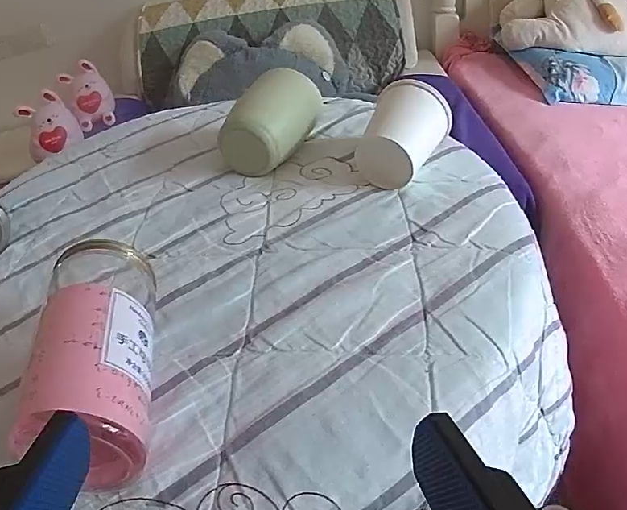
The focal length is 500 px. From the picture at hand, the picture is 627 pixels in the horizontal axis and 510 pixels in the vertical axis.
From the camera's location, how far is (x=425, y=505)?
0.228m

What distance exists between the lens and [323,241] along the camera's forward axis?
367 millimetres

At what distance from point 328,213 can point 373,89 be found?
863 mm

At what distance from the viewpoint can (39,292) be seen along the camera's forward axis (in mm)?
344

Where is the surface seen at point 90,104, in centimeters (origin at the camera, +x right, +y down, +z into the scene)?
(-50.0, -35.5, 102.3)

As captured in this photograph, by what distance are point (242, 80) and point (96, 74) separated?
1.149 feet

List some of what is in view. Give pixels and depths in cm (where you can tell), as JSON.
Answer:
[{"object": "pink-wrapped glass cup", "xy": [90, 363]}, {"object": "quilt-covered desk", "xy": [340, 303], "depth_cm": 30.6}]

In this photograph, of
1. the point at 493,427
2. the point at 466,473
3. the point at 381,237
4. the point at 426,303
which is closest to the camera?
the point at 466,473

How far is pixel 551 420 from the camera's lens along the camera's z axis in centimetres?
34.6

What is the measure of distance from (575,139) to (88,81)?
1.045m

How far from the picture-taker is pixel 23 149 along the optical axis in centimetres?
133.5

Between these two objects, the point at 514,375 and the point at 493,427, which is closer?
the point at 493,427

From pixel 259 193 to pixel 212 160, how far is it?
0.098 meters

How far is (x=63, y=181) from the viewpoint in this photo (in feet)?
1.653

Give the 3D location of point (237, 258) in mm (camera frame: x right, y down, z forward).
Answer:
(-55, 2, 359)

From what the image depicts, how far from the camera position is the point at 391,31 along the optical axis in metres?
1.141

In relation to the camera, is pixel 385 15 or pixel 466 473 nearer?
pixel 466 473

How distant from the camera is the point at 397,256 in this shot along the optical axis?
347 mm
